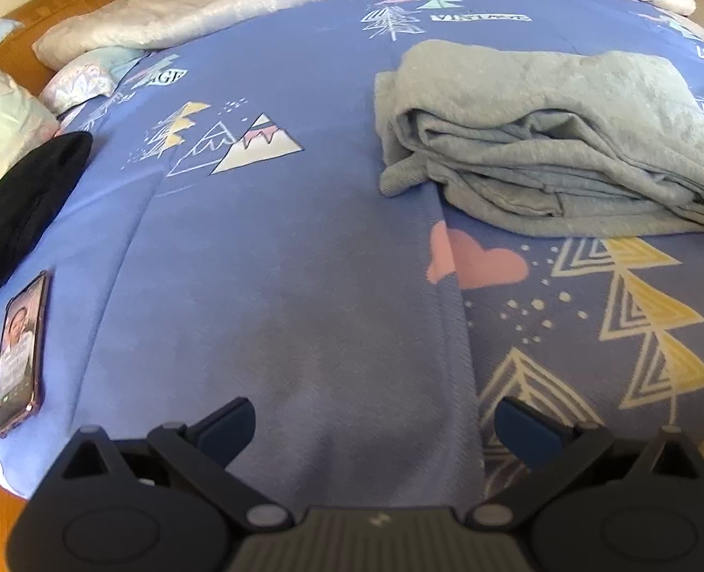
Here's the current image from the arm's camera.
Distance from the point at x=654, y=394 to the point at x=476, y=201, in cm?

About 13.6 cm.

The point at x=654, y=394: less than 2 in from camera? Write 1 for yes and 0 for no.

0

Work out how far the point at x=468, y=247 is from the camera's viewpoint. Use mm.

About 203 mm.

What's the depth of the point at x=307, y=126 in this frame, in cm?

About 32.4 cm.

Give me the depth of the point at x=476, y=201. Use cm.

About 19.9 cm.

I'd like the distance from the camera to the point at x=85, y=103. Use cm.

About 65.4 cm.

